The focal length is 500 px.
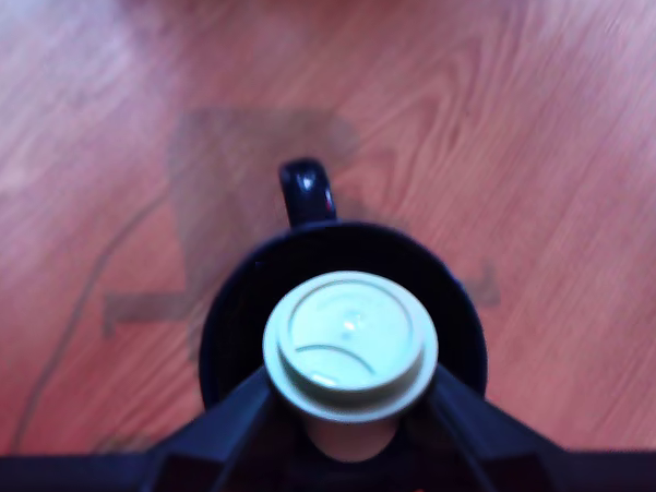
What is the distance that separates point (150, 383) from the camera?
0.228 m

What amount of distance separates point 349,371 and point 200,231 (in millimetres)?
174

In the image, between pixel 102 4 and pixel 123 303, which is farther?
pixel 102 4

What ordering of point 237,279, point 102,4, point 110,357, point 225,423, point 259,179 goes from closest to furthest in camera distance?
point 225,423, point 237,279, point 110,357, point 259,179, point 102,4

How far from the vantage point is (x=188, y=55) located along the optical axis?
27.2 cm

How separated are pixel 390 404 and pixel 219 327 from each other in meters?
0.070

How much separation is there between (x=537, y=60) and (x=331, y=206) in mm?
188

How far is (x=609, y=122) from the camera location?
27.0 centimetres

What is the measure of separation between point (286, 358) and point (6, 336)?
0.201m

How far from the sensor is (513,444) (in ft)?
0.263

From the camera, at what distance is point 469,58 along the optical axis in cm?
27.8

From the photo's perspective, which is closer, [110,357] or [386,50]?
[110,357]

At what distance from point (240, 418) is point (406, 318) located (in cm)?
3.7

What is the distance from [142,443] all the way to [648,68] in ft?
1.075

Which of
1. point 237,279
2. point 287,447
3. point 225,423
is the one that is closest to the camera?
point 225,423

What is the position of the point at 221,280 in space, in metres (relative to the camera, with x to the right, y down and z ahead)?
(-0.052, 0.017, 0.241)

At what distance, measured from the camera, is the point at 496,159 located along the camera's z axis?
0.861ft

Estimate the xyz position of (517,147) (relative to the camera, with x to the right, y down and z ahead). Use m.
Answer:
(0.100, -0.052, 0.264)

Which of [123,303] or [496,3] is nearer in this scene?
[123,303]

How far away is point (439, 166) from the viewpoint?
0.854ft

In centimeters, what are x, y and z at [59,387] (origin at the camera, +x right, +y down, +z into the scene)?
(-12.2, 6.5, 22.7)

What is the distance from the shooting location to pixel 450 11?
28.5cm

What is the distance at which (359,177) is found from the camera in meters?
0.258
